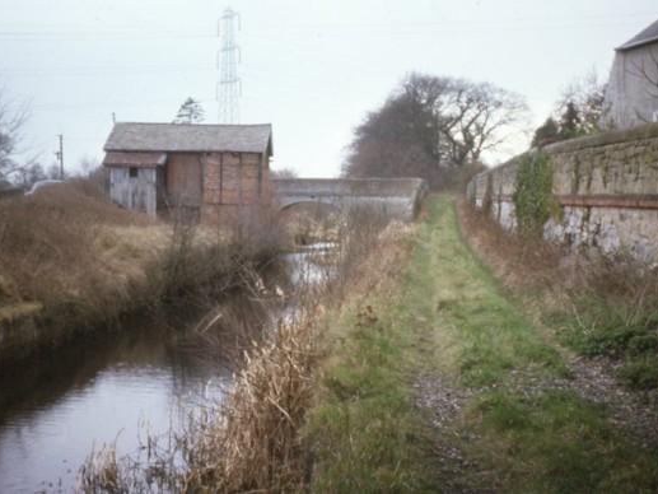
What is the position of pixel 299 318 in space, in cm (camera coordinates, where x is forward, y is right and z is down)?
(770, -36, 88)

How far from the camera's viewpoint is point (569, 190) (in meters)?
11.6

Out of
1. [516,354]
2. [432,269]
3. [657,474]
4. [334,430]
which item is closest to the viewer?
[657,474]

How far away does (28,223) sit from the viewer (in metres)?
16.0

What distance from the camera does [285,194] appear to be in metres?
39.7

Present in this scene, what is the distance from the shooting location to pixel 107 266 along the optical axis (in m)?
16.6

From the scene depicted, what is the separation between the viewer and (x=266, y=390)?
20.8ft

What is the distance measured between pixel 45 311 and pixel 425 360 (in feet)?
29.7

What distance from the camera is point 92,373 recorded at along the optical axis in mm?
11424

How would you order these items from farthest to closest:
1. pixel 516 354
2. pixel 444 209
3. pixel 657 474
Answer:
pixel 444 209 > pixel 516 354 > pixel 657 474

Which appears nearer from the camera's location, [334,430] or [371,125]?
[334,430]

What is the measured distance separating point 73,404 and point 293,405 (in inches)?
203

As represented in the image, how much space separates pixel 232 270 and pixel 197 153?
1392cm

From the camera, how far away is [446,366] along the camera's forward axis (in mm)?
7264

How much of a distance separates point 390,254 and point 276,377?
34.0 feet

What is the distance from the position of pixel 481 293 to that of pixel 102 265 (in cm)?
1020

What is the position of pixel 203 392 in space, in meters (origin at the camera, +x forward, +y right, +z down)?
(9.31, -1.88, 2.17)

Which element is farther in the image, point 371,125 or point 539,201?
point 371,125

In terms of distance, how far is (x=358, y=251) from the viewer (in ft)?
46.0

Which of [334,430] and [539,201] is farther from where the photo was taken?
[539,201]

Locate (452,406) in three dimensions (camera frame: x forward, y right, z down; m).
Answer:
(5.90, 1.15, 1.49)

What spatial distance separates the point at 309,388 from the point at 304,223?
26642 millimetres

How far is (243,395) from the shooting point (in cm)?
639
